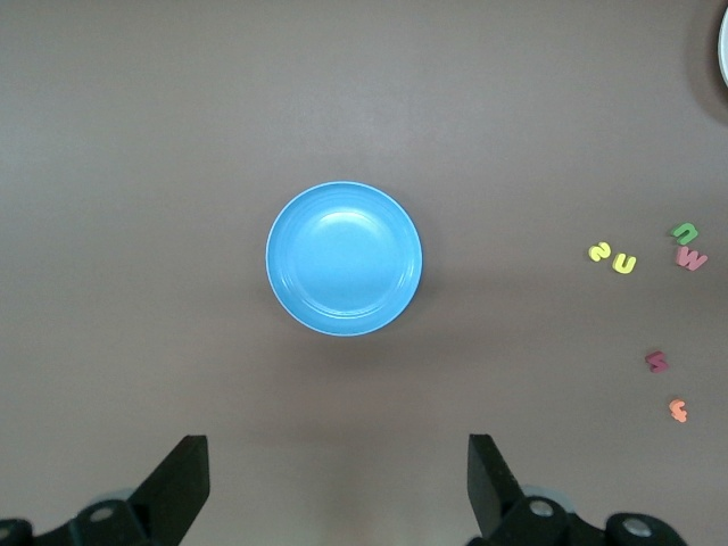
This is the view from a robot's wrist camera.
Operator: After going 300 millimetres forward, am I still short of the blue plate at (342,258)?
Robot: yes
Operator: For the gripper to line up with the blue plate, what vertical move in the gripper frame is needed?
Robot: 51 millimetres up
